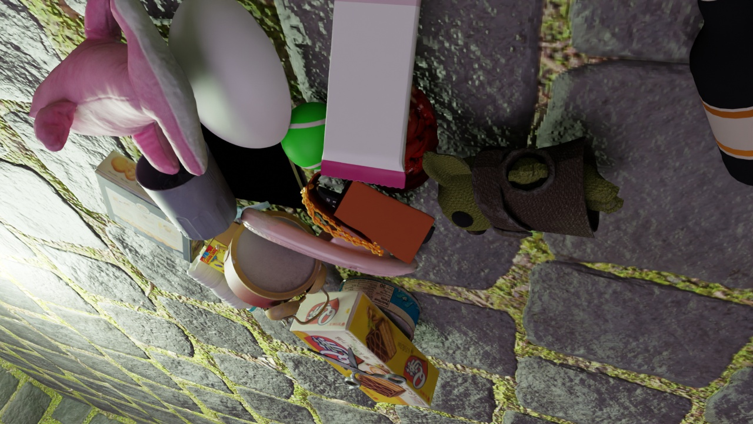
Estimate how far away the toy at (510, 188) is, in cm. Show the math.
Edges: (439, 205), (618, 188)
Physical span across the line of sight ≈ 15.7 cm
Span in the image = √((618 - 439)² + (205 - 188)²) = 180 px
Focal length ≈ 540 px
Distance from the camera = focal length × physical span / span in the image = 540 × 15.7 / 180 = 47.1 cm
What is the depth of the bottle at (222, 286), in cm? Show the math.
Edges: (191, 263), (250, 308)
Physical span across the line of sight ≈ 12.6 cm
Span in the image = √((250 - 191)² + (308 - 263)²) = 74 px
Distance from the camera = focal length × physical span / span in the image = 540 × 12.6 / 74 = 91.9 cm
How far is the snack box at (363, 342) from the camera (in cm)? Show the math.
Edges: (309, 294), (427, 407)
Physical span across the line of sight ≈ 23.9 cm
Span in the image = √((427 - 309)² + (407 - 294)²) = 163 px
Distance from the camera = focal length × physical span / span in the image = 540 × 23.9 / 163 = 79.2 cm
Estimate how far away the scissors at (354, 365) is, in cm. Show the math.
Edges: (308, 350), (406, 380)
Physical span across the line of sight ≈ 14.3 cm
Span in the image = √((406 - 308)² + (380 - 350)²) = 102 px
Distance from the camera = focal length × physical span / span in the image = 540 × 14.3 / 102 = 75.7 cm
